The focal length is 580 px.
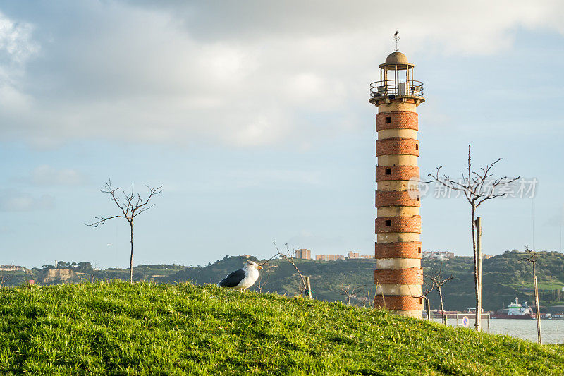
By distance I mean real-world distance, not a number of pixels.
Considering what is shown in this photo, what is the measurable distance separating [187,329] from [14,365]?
3656 mm

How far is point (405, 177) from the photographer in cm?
3875

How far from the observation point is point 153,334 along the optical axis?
12.9 metres

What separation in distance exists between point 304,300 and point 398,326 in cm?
307

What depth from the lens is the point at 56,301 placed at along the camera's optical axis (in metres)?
14.7

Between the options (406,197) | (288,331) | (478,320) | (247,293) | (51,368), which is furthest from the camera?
(406,197)

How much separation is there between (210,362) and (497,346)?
9.35 meters

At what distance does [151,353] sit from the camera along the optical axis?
12.0 meters

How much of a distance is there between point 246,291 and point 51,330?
737 cm

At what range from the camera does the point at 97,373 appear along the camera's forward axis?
11.5m

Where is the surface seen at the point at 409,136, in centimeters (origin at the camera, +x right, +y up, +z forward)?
(864, 347, 3944)

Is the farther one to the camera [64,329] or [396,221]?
[396,221]

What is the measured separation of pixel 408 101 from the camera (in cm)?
3997

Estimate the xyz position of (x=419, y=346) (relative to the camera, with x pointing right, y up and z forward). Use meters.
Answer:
(3.51, -4.04, 14.87)

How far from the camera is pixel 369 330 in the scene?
1544cm

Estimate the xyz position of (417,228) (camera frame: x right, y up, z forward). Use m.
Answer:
(9.02, -2.68, 39.03)

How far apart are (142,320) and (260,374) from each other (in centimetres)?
348

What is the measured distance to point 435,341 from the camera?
52.3 feet

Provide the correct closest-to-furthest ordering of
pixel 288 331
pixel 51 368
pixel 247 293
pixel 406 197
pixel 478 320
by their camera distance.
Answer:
1. pixel 51 368
2. pixel 288 331
3. pixel 247 293
4. pixel 478 320
5. pixel 406 197

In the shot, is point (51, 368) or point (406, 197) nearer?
point (51, 368)

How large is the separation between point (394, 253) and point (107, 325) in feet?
92.0

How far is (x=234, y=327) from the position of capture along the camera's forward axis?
1370 cm
